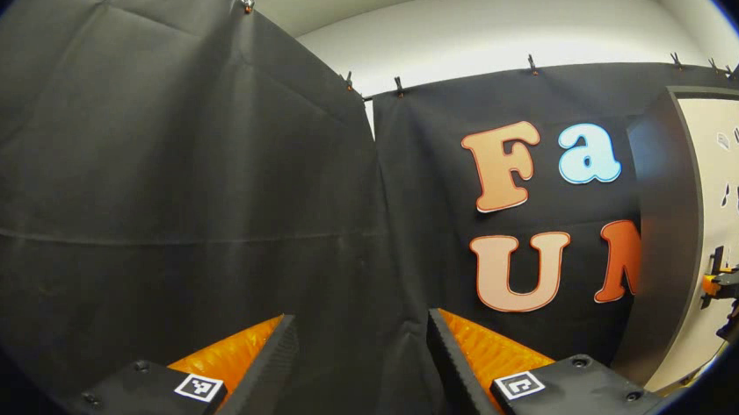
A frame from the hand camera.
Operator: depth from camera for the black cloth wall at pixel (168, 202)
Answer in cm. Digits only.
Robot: 33.1
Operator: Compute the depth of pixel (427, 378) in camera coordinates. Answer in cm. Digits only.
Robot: 87.2
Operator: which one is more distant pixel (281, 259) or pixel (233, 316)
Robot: pixel (281, 259)
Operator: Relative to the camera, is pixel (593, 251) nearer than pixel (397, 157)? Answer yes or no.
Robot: yes
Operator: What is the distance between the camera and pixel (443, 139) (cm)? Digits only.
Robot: 103.9
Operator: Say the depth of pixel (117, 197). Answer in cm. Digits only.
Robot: 25.3
